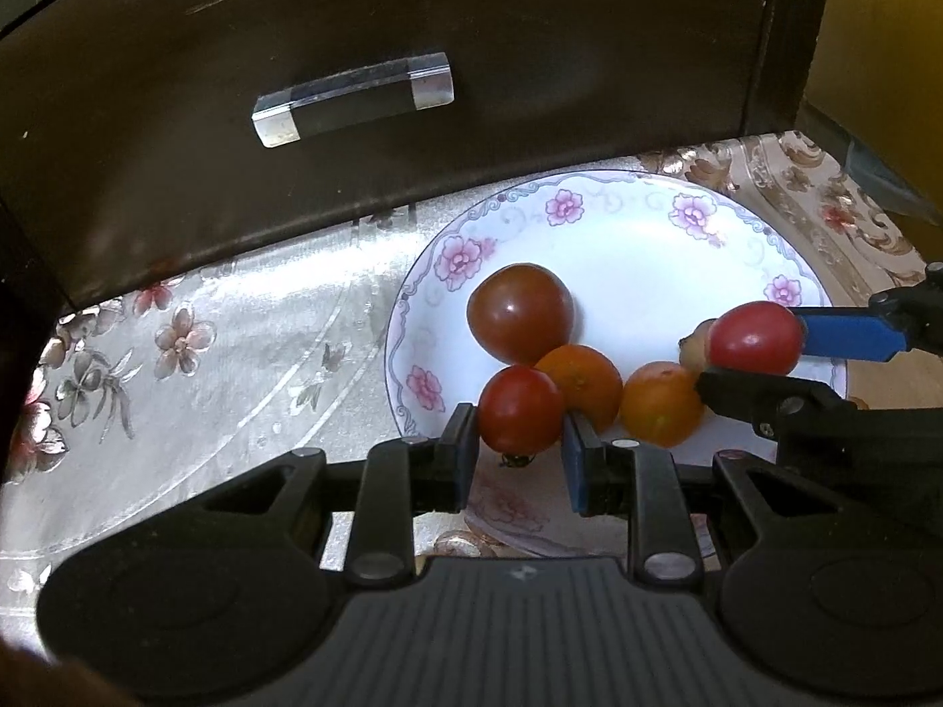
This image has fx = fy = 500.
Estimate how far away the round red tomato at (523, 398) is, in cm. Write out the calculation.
Actual size ~ 2.6 cm
Edges: (511, 456), (530, 367)
Apparent size = sqrt((530 - 511)**2 + (456 - 367)**2) = 91 px
Distance = focal length * actual size / apparent size = 500 * 2.6 / 91 = 14.3 cm
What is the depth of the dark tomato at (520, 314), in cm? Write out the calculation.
Actual size ~ 3.9 cm
Edges: (477, 343), (564, 285)
Apparent size = sqrt((564 - 477)**2 + (343 - 285)**2) = 105 px
Distance = focal length * actual size / apparent size = 500 * 3.9 / 105 = 18.6 cm
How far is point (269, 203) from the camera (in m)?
0.229
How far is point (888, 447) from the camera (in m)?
0.083
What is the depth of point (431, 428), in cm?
16.7
